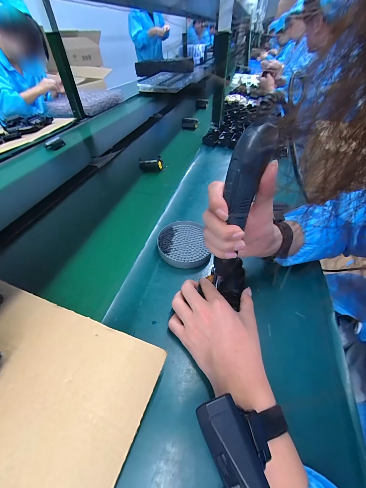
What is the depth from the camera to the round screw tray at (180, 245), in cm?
41.8
